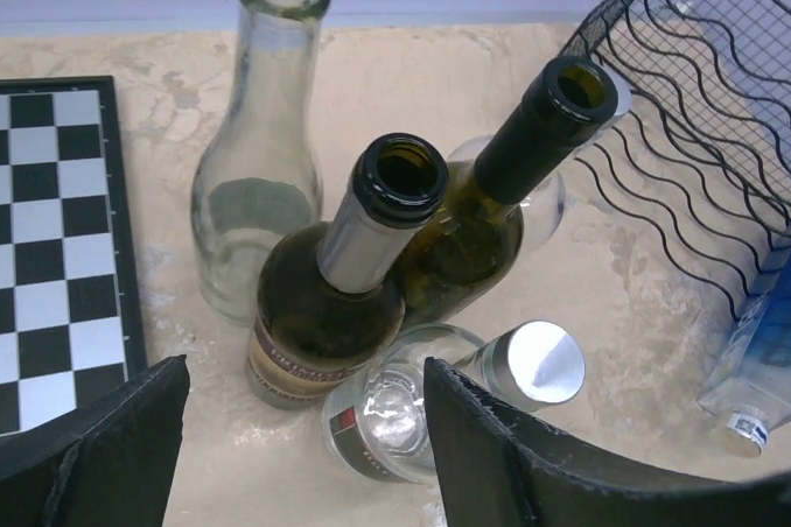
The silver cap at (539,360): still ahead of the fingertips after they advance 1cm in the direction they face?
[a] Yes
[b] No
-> [a] Yes
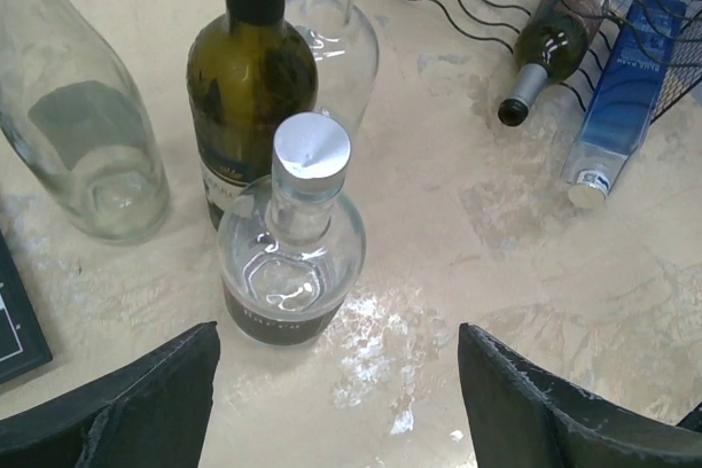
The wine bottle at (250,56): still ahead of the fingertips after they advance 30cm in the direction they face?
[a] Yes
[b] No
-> [b] No
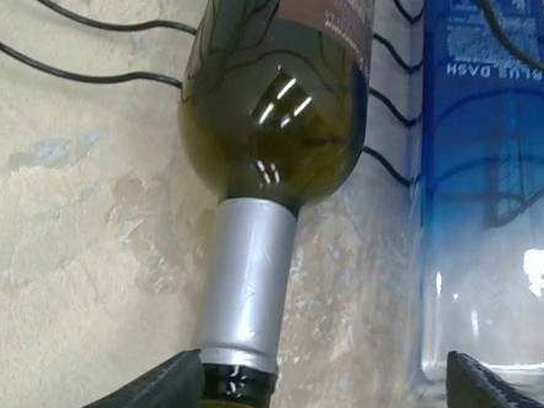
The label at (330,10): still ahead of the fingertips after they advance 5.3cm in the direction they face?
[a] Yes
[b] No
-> [a] Yes
